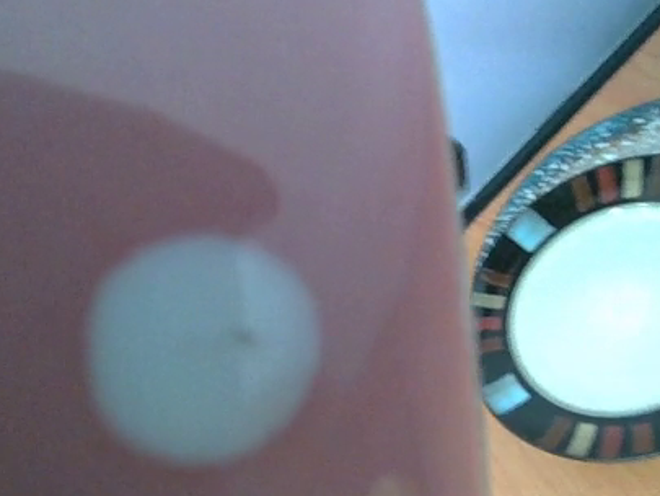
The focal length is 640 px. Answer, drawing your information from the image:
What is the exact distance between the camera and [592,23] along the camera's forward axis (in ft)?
2.051

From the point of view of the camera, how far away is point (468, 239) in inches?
23.20

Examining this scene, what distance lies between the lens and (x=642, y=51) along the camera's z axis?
1.828 feet

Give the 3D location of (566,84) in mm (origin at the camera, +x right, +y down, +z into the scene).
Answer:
(236, -163, 648)

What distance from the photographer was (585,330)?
17.50 inches

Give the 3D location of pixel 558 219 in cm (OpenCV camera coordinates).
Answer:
(17.6, -2.1, 49.5)

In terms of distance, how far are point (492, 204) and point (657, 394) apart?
247mm

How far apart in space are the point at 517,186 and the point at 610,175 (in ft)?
0.287

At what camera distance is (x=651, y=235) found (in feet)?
1.450

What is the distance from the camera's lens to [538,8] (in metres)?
0.599

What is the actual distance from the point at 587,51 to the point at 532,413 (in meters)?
0.388

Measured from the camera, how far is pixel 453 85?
1.997ft

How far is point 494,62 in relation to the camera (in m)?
0.611

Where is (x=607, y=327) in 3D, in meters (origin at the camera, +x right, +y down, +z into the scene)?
(0.190, 0.054, 0.434)

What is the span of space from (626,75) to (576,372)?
0.277 meters

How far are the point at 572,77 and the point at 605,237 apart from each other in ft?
0.801

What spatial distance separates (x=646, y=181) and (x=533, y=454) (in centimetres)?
20.9

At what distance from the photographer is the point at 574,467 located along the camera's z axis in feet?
1.370
